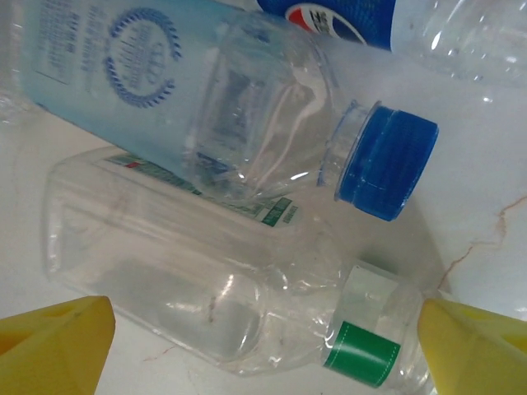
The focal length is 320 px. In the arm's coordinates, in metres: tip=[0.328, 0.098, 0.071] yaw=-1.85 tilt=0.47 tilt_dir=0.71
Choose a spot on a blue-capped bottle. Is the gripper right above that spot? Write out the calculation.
Blue-capped bottle: pixel (206, 108)
Spot straight below the gripper: (278, 297)
Error right in the image ~ -0.020 m
Error up in the image ~ 0.058 m
Image right, in the arm's axes = (cos(yaw), sin(yaw)) = (cos(-1.85), sin(-1.85)) = (-0.276, -0.961)
Image up, in the arm's axes = (-sin(yaw), cos(yaw)) = (0.961, -0.276)
Move = error right * image right + error up * image up = -0.020 * (-0.276, -0.961) + 0.058 * (0.961, -0.276) = (0.061, 0.003) m
Target = tip + move = (0.328, 0.098) + (0.061, 0.003) = (0.389, 0.101) m
Length of the move = sqrt(0.061**2 + 0.003**2) = 0.061 m
Lined up (within 0.02 m)? 0.061 >= 0.02, so no
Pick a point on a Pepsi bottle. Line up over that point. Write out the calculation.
Pepsi bottle: pixel (330, 16)
Spot straight below the gripper: (278, 297)
Error right in the image ~ 0.012 m
Error up in the image ~ 0.081 m
Image right, in the arm's axes = (cos(yaw), sin(yaw)) = (cos(-1.85), sin(-1.85)) = (-0.276, -0.961)
Image up, in the arm's axes = (-sin(yaw), cos(yaw)) = (0.961, -0.276)
Move = error right * image right + error up * image up = 0.012 * (-0.276, -0.961) + 0.081 * (0.961, -0.276) = (0.075, -0.034) m
Target = tip + move = (0.328, 0.098) + (0.075, -0.034) = (0.403, 0.064) m
Length of the move = sqrt(0.075**2 + (-0.034)**2) = 0.082 m
Lined up already (within 0.02 m)? 0.082 >= 0.02, so no
